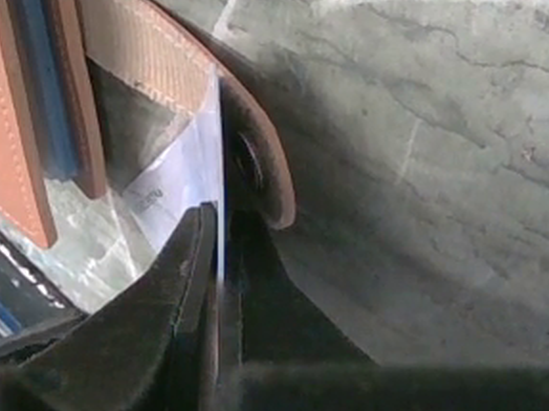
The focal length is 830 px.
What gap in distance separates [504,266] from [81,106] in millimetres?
89

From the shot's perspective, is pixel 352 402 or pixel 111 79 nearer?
pixel 352 402

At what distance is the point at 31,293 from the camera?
0.30m

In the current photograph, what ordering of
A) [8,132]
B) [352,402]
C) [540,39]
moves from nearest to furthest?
1. [352,402]
2. [540,39]
3. [8,132]

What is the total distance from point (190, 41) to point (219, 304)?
1.90 inches

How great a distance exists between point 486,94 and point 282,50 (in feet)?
0.11

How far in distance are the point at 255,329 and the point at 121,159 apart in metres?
0.10

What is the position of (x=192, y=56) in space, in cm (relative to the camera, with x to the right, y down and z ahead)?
(-1.3, -2.4, 13.2)

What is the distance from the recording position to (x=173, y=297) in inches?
3.93

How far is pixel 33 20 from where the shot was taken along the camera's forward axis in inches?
5.54

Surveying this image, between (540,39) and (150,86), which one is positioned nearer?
(540,39)

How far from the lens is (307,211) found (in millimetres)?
139

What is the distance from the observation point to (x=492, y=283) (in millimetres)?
116

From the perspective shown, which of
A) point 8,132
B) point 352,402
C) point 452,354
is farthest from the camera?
point 8,132

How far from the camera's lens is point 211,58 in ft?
0.42

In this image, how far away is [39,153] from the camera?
0.17m

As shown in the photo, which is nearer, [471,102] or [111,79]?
[471,102]

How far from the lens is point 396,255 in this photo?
12.8cm

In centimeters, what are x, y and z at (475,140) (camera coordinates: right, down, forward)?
(2.5, -0.8, 10.2)

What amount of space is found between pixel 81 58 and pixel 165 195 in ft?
0.12

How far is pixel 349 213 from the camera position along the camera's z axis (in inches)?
5.15

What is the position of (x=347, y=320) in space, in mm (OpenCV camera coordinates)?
(13, 20, 151)

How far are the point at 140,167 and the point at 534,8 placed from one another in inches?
4.21
